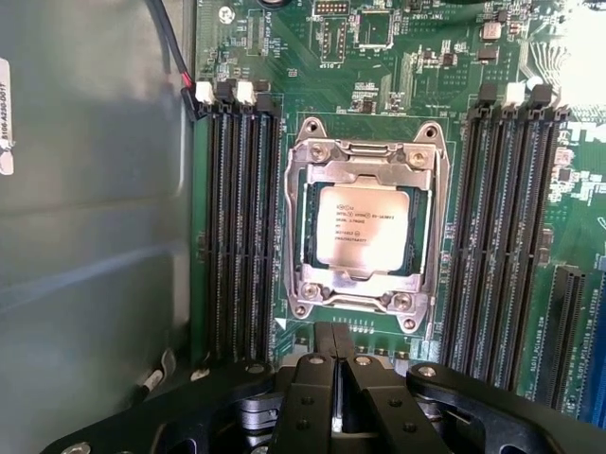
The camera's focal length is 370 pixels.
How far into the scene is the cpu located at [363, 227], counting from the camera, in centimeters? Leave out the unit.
18.0
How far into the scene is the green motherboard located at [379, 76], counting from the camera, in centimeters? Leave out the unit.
17.7
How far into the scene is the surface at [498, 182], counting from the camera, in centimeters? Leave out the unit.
17.0
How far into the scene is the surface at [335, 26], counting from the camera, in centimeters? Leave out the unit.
17.7
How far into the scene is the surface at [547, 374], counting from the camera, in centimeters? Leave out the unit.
17.9
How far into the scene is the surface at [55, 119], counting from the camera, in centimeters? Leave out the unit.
11.5
